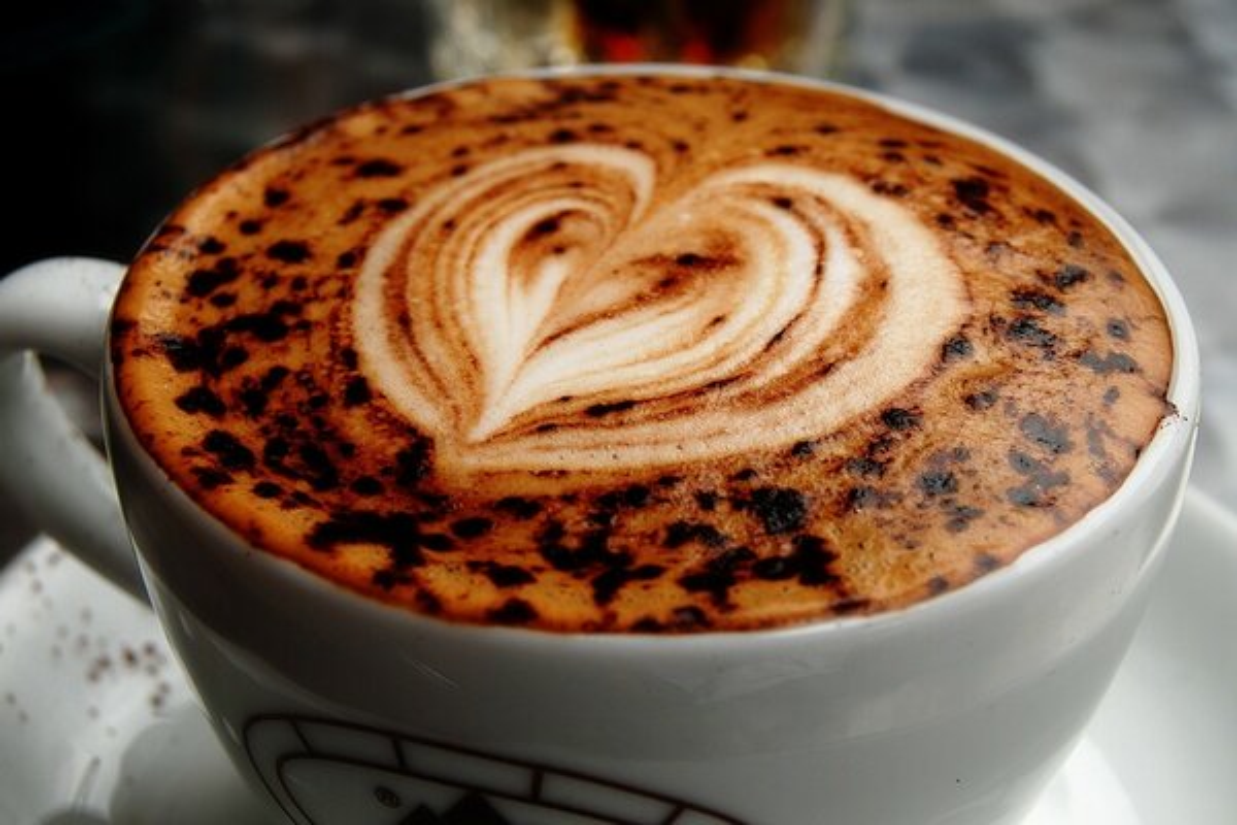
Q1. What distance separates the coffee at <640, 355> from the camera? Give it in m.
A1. Roughly 0.226 meters

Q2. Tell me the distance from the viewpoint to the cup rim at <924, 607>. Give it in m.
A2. Roughly 0.197 meters

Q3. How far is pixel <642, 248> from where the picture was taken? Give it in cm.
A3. Roughly 24.4 centimeters

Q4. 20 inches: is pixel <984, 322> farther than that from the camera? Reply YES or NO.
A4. NO

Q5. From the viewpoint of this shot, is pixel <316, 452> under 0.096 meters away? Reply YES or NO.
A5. NO

